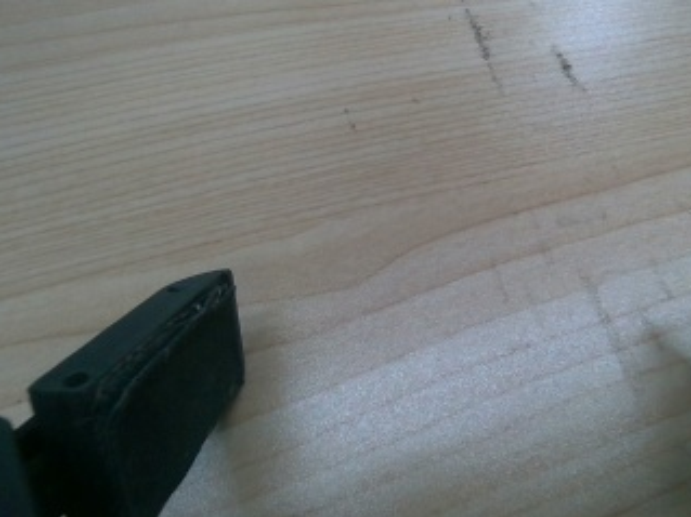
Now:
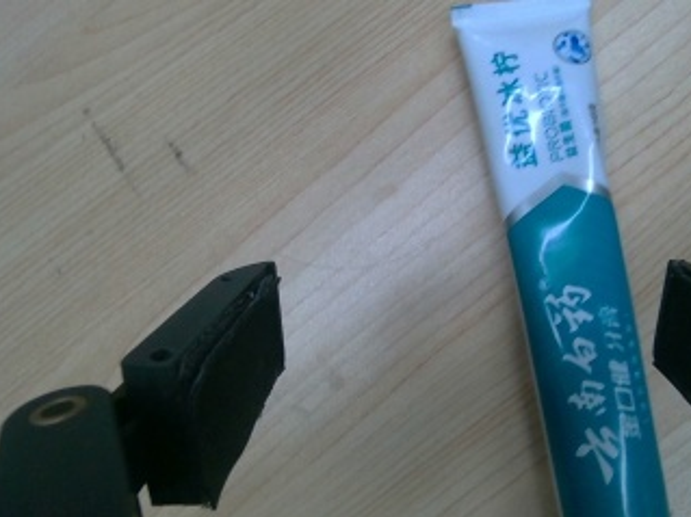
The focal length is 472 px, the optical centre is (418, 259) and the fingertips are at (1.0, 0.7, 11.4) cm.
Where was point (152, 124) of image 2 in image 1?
[541, 32]
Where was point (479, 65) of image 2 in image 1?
out of view
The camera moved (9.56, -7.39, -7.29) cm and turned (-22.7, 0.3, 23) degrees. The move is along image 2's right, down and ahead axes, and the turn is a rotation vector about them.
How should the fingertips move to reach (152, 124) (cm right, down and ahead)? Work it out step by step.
In image 1: (541, 32)
Lens distortion: small
Corrected for the turn = (541, 32) rotated by (22.7, -0.3, -23) degrees = (402, -315)
Parallax in y = -315 - 124 = -439 px
Pixels from centre = -315 - 259 = -574 px
Depth = (focal length · move down - pixels from centre · move ahead) / parallax = (472 · (-7.39) - (-574) · (-7.29)) / (-439) = (-3488.08 - 4184.46) / (-439) = -7672.54 / (-439) = 17.5 cm
Right of the camera ≈ -10.0 cm
Down from the camera ≈ -5.1 cm
From the fingertips = (right, down, depth) - fingertips = (-10.0, -5.1, 17.5) - (1.0, 0.7, 11.4) = (-11.0, -5.8, 6.1) cm
Between the fingers? no
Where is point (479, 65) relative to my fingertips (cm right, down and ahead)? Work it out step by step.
In image 1: out of view, so can't triangulate
Depth by eye ≈ 15.0 cm
Right of the camera = (x - centre x) · depth / focal length = (479 - 418) · 15.0 / 472 = 1.9 cm
Down from the camera = (y - centre y) · depth / focal length = (65 - 259) · 15.0 / 472 = -6.2 cm
From the fingertips = (right, down, depth) - fingertips = (1.9, -6.2, 15.0) - (1.0, 0.7, 11.4) = (0.9, -6.9, 3.6) cm
Between the fingers? no
